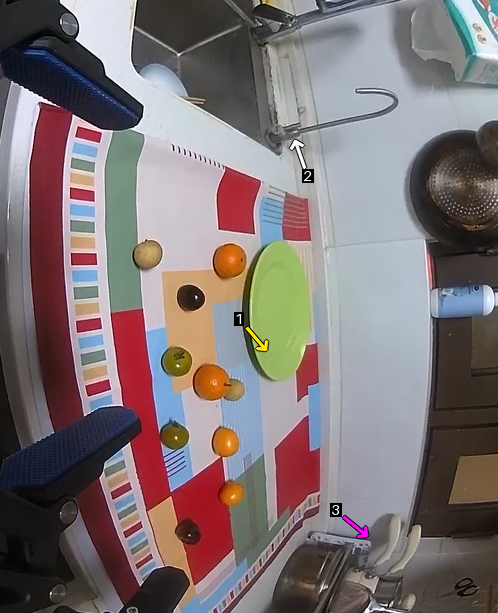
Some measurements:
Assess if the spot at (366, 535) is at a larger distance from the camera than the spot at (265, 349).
Yep.

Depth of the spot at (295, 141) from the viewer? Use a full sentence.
The depth of the spot at (295, 141) is 638mm.

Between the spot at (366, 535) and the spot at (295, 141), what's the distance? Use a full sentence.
The 3D distance between the spot at (366, 535) and the spot at (295, 141) comes to 947mm.

